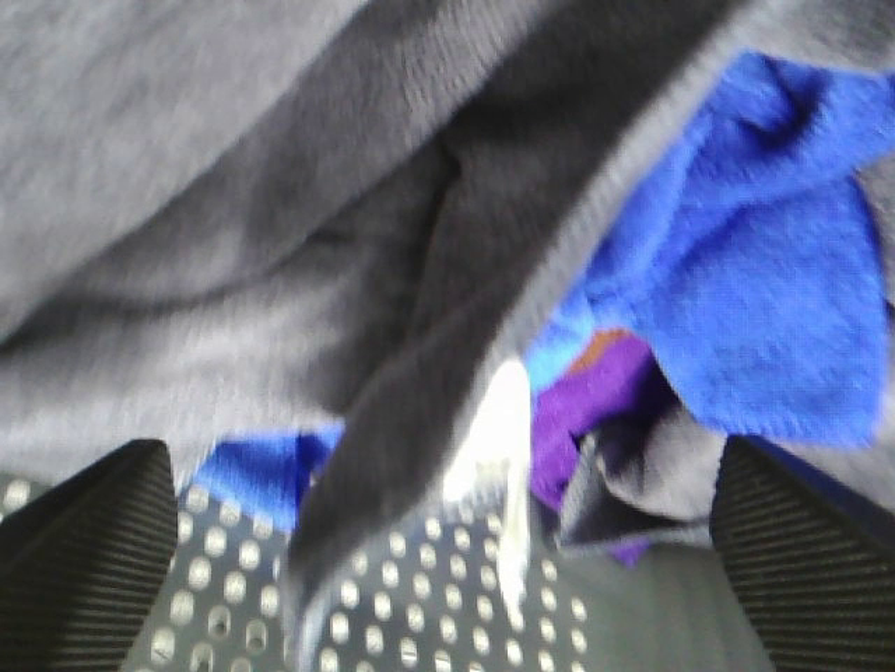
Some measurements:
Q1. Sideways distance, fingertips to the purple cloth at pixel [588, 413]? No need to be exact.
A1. Right: 45 mm

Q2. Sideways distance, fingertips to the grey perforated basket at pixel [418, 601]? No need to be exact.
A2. Left: 7 mm

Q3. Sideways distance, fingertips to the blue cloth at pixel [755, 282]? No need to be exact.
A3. Right: 65 mm

